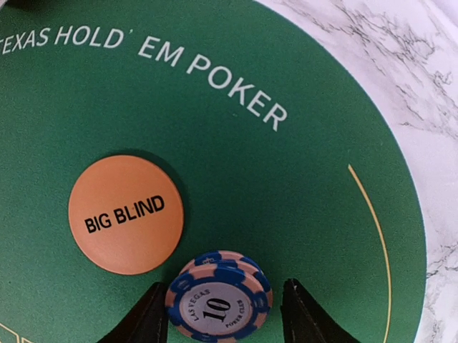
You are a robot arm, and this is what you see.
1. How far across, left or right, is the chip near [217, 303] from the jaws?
Left 0.004 metres.
